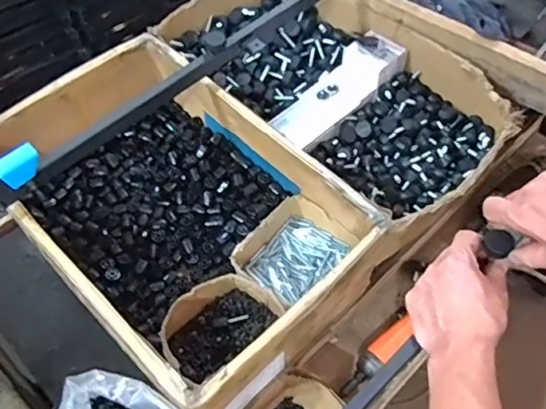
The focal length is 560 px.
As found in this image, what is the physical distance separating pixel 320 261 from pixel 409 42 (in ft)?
1.403

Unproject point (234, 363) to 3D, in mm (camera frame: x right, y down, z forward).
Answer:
(-43, 179, 626)

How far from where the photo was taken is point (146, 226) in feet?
2.896

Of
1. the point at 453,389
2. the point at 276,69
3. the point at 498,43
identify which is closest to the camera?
the point at 453,389

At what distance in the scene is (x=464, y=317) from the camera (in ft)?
1.764

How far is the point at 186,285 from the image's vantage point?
84.5 centimetres

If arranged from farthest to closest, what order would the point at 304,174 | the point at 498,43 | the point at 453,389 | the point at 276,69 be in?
the point at 276,69 > the point at 498,43 > the point at 304,174 > the point at 453,389

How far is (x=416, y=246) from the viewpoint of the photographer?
0.887m

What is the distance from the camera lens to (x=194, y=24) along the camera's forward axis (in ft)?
3.458

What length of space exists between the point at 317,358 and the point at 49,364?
39.8 cm

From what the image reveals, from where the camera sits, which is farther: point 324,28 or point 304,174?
point 324,28

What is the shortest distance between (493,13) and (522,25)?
50mm

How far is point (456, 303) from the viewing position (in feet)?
1.796

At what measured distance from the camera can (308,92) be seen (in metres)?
0.956

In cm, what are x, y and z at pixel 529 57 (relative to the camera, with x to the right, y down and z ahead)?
(40.3, -23.2, 88.2)

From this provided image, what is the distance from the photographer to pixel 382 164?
93.1 centimetres

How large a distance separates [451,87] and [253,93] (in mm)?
346

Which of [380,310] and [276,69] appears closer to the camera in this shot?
[380,310]

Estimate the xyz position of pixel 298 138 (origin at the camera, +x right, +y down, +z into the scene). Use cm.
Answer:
(4.2, -10.8, 91.2)

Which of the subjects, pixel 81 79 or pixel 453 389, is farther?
pixel 81 79

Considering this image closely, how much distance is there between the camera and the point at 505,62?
909 mm

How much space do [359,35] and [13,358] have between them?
31.25 inches

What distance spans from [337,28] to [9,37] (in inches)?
45.64
